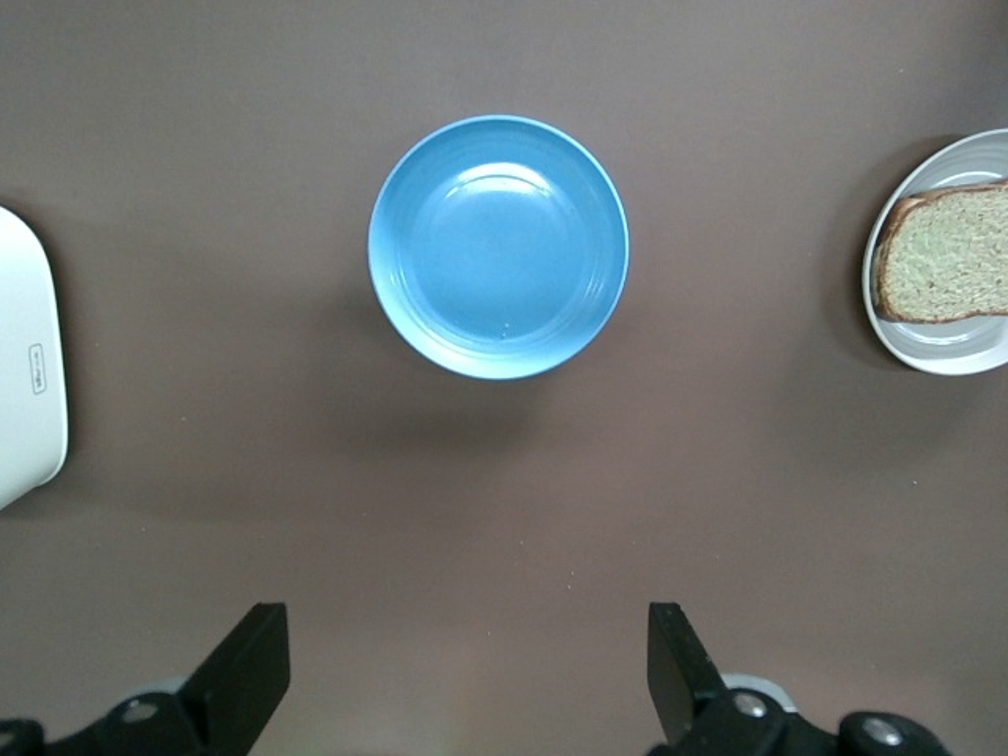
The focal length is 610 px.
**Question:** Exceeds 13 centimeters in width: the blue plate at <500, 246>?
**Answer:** yes

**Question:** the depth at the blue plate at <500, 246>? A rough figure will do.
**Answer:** 48 centimeters

